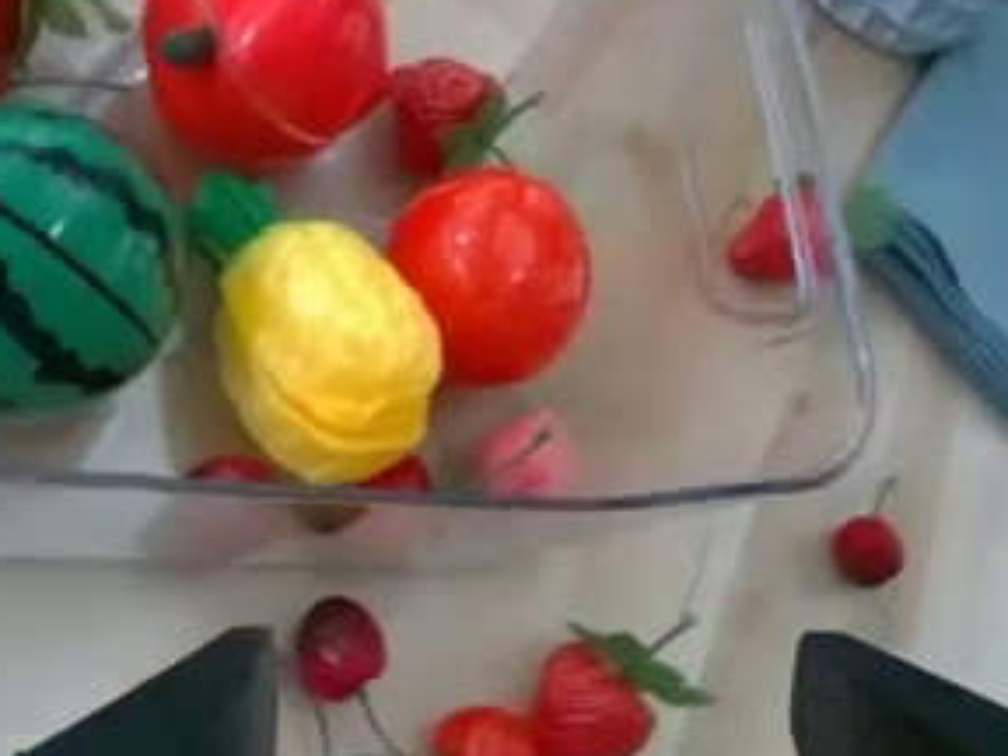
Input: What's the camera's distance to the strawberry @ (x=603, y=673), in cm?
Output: 27.5
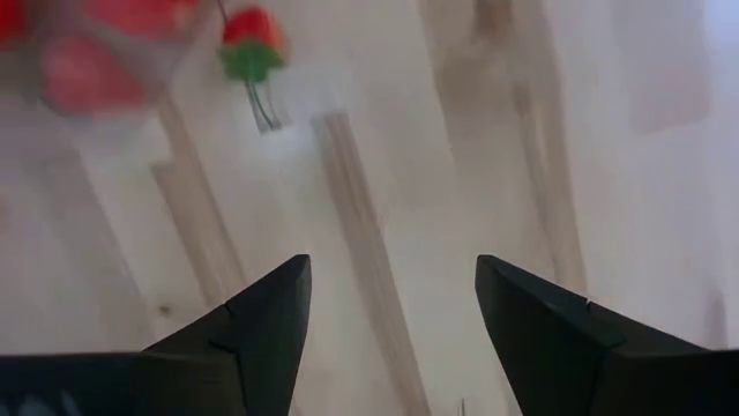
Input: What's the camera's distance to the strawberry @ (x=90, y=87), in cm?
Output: 17.4
